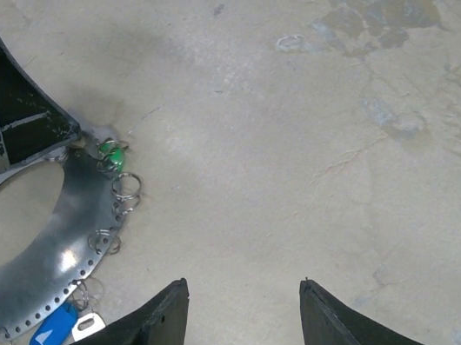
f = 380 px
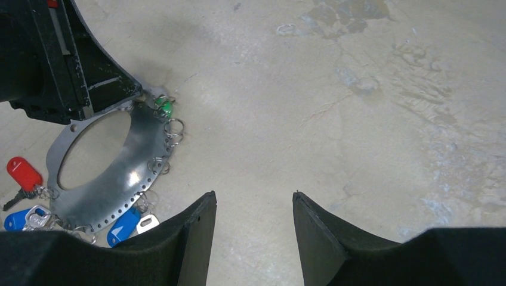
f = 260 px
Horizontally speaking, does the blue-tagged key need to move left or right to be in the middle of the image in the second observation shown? right
